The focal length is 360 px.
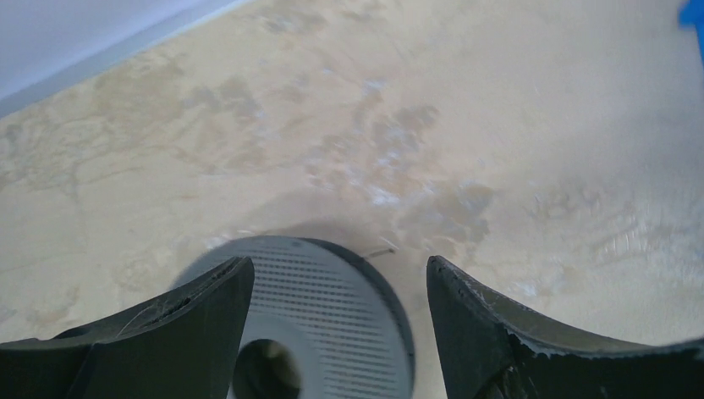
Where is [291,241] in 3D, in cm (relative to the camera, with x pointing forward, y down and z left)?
(25.5, 3.0, 4.2)

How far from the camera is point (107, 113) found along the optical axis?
0.394 m

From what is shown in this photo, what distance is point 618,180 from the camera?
27.1 cm

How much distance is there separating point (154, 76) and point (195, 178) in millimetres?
126

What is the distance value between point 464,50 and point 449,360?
0.905 ft

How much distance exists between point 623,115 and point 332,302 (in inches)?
10.32

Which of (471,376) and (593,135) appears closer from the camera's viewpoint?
(471,376)

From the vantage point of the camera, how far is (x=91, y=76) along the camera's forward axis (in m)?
0.407

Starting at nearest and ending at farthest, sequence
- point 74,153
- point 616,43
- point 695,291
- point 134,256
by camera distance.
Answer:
point 695,291, point 616,43, point 134,256, point 74,153

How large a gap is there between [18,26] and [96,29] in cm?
6.6

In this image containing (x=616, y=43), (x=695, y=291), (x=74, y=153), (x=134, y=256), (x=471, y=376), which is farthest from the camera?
(x=74, y=153)

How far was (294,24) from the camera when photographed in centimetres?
35.5

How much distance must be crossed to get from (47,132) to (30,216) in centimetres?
9.5

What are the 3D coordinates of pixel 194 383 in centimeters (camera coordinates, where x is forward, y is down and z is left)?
(9.6, 4.9, 4.2)

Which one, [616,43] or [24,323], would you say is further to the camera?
[24,323]

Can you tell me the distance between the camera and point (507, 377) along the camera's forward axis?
0.231ft

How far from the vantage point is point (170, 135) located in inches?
14.60

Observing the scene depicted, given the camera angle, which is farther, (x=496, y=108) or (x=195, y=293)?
(x=496, y=108)

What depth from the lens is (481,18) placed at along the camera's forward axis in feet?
1.026

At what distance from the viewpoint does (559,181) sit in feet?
0.921

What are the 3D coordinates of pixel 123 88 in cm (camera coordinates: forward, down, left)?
(39.3, -11.9, 24.6)

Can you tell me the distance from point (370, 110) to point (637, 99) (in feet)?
0.690

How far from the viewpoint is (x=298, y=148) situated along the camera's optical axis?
0.336 metres
